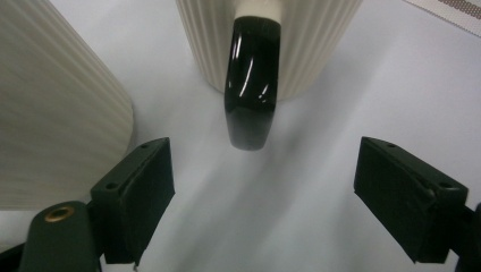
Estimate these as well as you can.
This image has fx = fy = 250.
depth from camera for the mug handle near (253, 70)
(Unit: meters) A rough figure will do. 0.07 m.
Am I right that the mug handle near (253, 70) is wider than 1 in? No.
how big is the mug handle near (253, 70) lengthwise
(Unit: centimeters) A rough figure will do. 5 cm.
